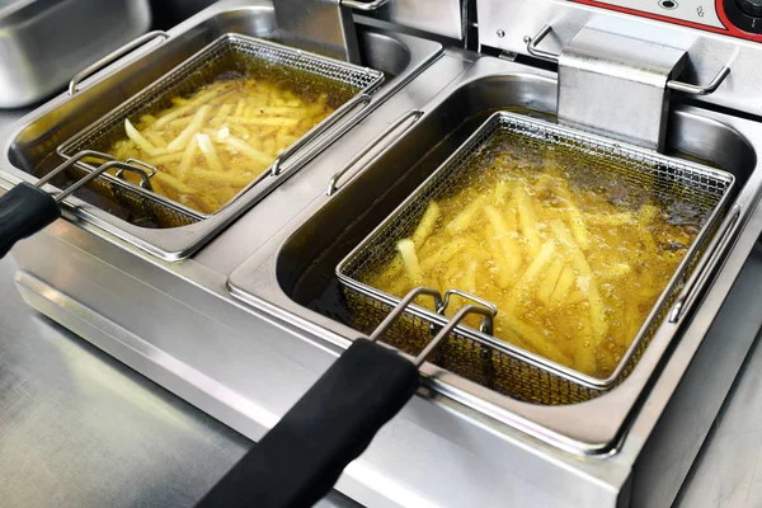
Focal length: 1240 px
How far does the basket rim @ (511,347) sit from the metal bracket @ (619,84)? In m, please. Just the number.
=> 0.252
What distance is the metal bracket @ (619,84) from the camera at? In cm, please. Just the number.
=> 91.7
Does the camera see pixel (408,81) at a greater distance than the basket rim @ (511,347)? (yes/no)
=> yes
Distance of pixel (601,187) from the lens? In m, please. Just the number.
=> 0.940
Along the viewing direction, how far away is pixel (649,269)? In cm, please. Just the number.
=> 86.7
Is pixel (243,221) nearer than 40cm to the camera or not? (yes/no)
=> no
